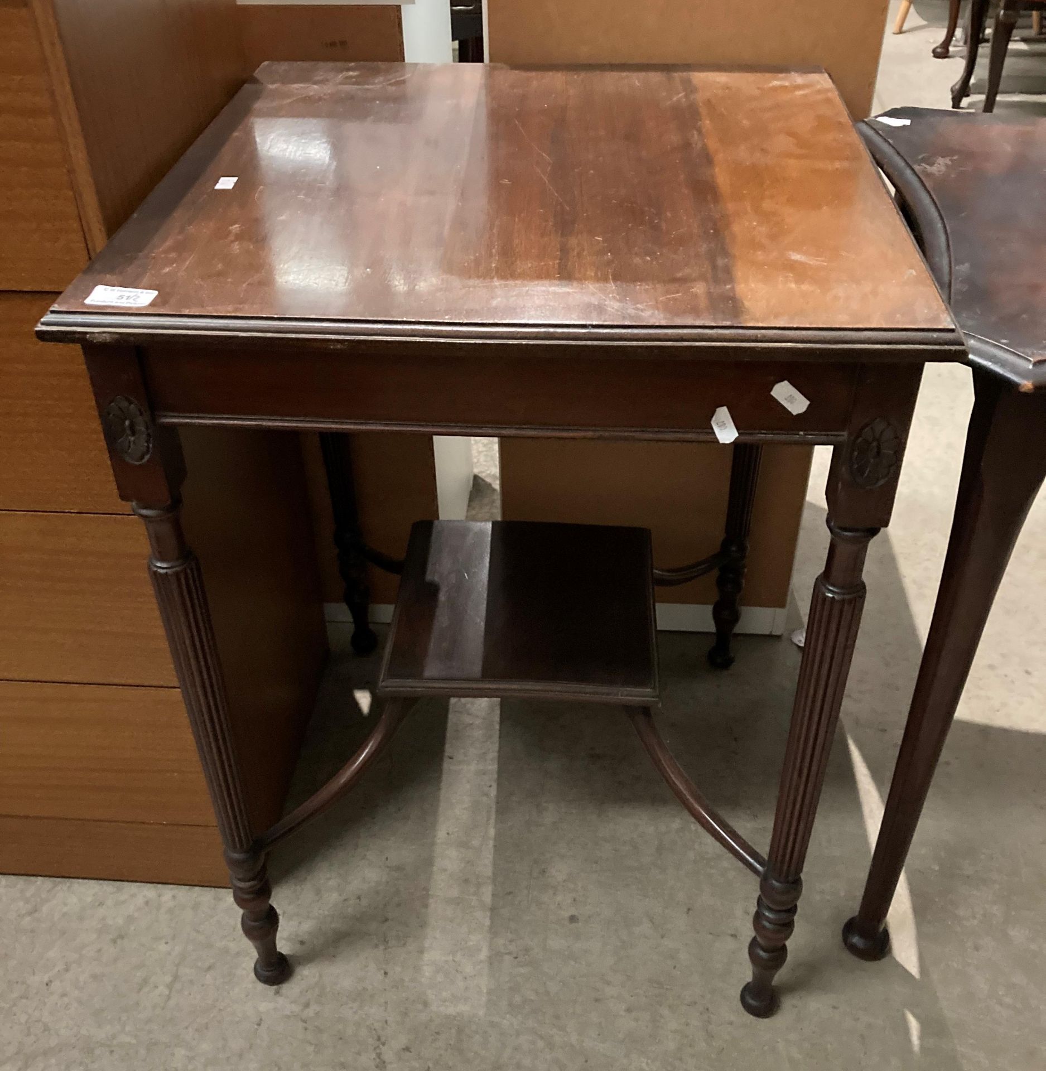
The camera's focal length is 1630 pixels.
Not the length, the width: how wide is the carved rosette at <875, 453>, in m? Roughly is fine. Approx. 0.04 m.
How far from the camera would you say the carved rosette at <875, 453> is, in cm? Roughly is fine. Approx. 117 cm.
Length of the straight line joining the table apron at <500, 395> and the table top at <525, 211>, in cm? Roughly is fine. Approx. 18 cm.
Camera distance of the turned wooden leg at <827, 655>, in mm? Approx. 1300 mm.
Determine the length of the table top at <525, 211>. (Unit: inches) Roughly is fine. Approx. 23 in.
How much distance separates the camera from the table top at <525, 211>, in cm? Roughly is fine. Approx. 127 cm.
